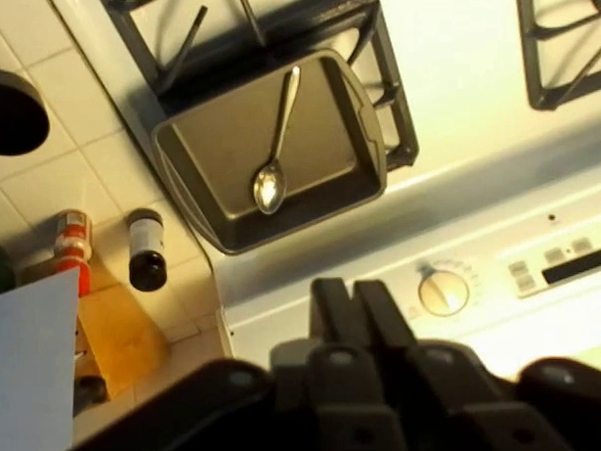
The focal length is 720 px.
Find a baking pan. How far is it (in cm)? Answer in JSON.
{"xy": [213, 141], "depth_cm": 82.9}
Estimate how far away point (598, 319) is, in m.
0.771
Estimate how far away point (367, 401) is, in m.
0.115
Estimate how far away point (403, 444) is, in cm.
9.7
